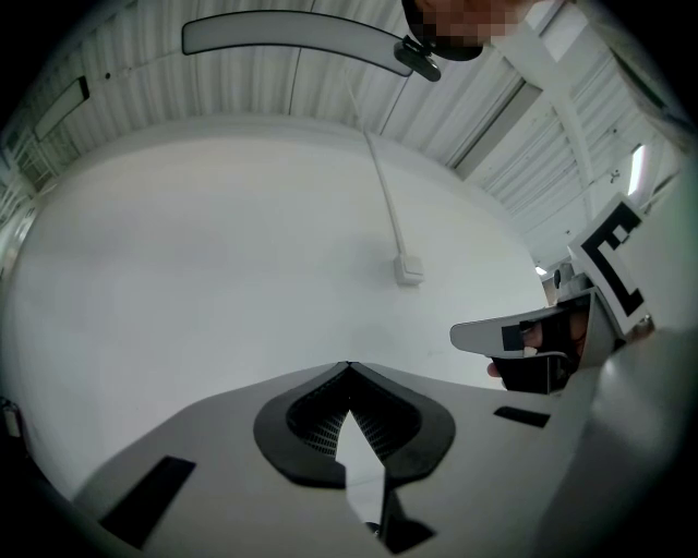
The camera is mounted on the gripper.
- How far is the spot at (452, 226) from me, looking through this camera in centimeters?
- 77.2 centimeters
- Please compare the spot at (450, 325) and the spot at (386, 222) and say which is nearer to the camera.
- the spot at (450, 325)
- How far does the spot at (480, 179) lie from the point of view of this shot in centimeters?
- 129.1 centimeters
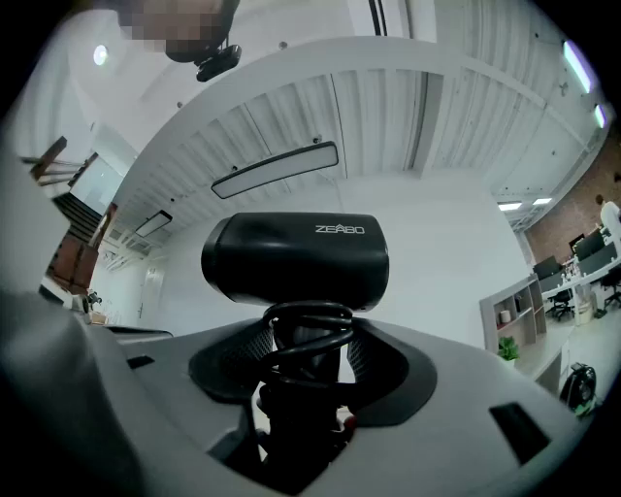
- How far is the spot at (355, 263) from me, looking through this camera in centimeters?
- 9.2 centimeters
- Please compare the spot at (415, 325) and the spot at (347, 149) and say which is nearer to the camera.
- the spot at (415, 325)
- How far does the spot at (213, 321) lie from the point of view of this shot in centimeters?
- 131.2 centimeters
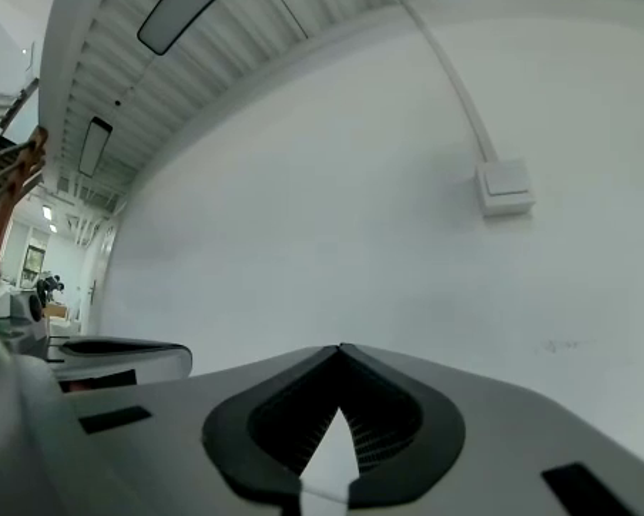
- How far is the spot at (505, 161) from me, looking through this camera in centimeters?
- 27.1 centimeters
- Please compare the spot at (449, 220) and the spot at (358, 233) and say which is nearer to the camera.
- the spot at (449, 220)
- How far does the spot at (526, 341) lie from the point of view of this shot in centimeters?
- 23.9 centimeters
